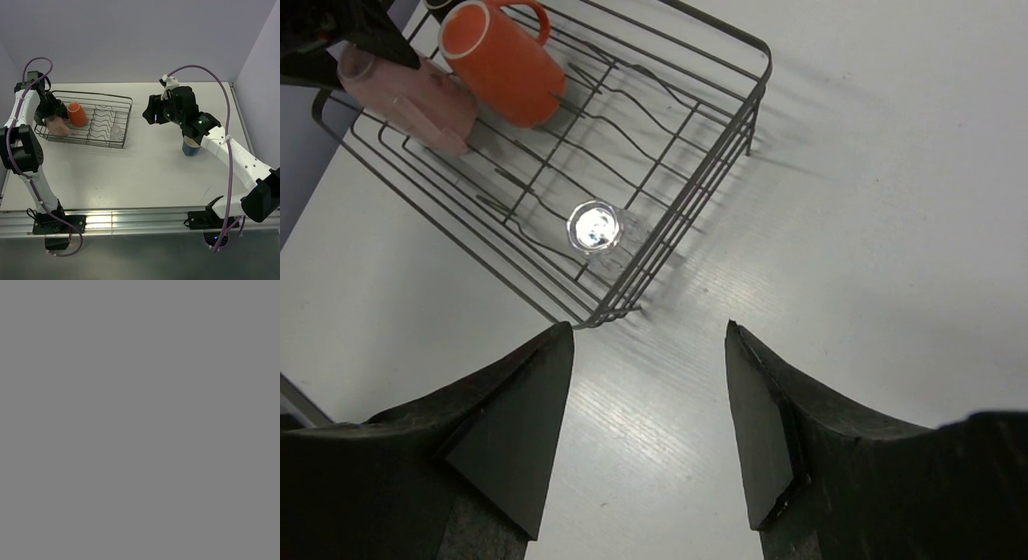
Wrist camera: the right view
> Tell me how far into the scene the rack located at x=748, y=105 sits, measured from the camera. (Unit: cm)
32.3cm
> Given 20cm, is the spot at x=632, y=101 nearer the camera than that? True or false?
false
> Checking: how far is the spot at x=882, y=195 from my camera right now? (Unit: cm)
38.4cm
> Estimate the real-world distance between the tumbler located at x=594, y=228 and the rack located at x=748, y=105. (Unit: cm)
15.1cm
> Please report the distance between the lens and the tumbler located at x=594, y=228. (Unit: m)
0.375m
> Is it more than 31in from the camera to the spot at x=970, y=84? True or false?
false
